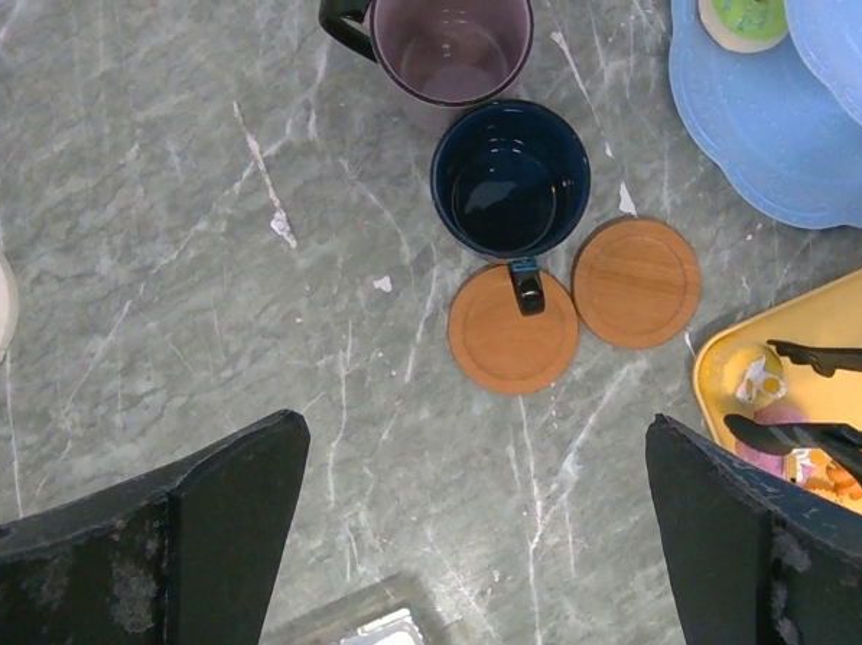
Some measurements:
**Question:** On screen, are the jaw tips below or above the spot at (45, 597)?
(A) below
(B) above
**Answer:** B

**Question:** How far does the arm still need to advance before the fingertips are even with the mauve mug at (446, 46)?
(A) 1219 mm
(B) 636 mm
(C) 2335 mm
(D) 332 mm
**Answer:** D

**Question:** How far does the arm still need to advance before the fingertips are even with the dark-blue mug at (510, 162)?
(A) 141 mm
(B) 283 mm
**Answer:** B

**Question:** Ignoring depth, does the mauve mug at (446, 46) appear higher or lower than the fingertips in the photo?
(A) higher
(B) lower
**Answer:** A

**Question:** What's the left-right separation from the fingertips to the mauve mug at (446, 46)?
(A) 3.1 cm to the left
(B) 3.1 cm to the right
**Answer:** A

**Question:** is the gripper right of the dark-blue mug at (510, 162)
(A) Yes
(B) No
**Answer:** B

